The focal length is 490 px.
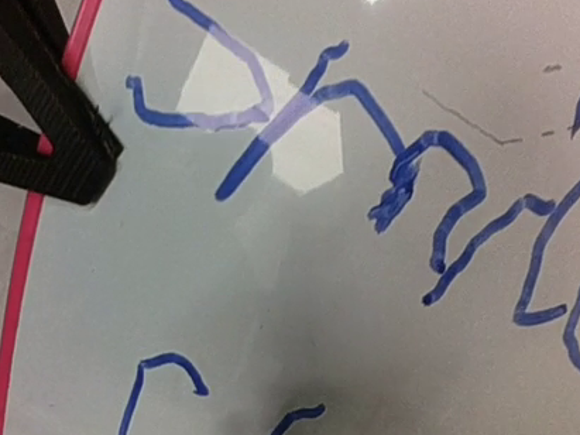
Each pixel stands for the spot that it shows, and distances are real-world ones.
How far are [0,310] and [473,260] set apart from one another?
0.266 metres

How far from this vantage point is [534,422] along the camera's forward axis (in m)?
0.118

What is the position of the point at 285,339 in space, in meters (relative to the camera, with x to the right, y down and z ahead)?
(-0.001, 0.032, 0.127)

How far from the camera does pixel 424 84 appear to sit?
107 millimetres

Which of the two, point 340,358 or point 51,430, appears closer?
point 340,358

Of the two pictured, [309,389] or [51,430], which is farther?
[51,430]

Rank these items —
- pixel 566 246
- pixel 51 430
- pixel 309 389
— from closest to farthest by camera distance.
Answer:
1. pixel 566 246
2. pixel 309 389
3. pixel 51 430

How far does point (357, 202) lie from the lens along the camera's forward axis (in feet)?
0.379

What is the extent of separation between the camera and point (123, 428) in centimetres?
14.5

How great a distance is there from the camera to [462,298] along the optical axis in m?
0.116

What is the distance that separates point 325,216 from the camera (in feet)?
0.387

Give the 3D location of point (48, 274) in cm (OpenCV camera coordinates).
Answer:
(-7.4, 1.7, 13.7)

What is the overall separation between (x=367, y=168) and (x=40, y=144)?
8.8 cm

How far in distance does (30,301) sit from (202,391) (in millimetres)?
64

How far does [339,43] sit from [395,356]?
79 millimetres

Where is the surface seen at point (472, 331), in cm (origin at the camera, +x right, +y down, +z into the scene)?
(4.7, 2.8, 11.7)

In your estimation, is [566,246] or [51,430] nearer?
[566,246]

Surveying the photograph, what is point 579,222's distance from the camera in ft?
0.349

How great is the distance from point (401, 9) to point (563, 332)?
90 mm

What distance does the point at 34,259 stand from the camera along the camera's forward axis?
0.448 feet

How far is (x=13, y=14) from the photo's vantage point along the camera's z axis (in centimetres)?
10.4

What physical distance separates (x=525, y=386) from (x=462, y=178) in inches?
2.34

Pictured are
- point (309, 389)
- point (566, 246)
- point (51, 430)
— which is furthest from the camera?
point (51, 430)
